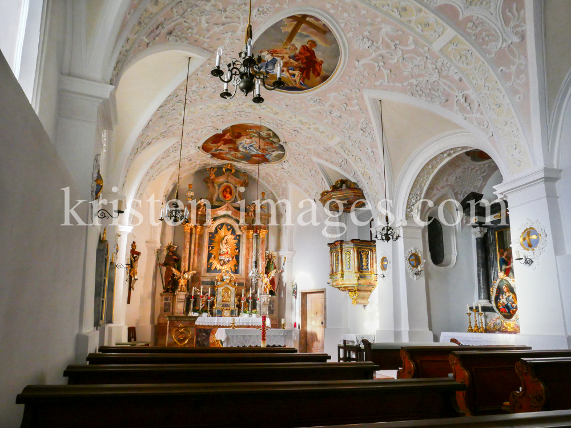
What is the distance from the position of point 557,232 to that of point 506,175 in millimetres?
1373

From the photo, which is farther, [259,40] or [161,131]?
[161,131]

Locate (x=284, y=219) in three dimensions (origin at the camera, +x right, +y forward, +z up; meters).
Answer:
(-0.03, 17.02, -0.21)

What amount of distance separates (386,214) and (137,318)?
30.7 feet

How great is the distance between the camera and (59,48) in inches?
189

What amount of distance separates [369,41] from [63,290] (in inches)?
274

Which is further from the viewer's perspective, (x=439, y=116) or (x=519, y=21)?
(x=439, y=116)

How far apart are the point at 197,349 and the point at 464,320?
7934 millimetres

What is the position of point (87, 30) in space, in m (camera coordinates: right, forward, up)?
(-2.39, 5.25, 2.21)

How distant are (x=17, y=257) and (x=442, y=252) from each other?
1137 centimetres

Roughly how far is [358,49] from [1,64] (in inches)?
296

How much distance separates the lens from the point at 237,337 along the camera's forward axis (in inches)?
493

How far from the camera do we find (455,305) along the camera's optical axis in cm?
1161

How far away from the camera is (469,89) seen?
8023 millimetres

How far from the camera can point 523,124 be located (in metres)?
7.50

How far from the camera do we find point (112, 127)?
6031mm

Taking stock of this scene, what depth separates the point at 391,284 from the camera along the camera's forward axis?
11039 millimetres

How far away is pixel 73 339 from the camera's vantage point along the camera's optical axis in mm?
4504

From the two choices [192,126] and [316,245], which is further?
[316,245]

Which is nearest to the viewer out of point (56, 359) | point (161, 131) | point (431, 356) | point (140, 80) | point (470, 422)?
point (470, 422)

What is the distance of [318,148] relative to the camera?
12.6m

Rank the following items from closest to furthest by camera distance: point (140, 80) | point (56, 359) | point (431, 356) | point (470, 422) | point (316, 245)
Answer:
point (470, 422) → point (56, 359) → point (431, 356) → point (140, 80) → point (316, 245)

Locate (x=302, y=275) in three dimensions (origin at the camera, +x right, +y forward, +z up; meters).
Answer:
(0.64, 15.88, -2.26)
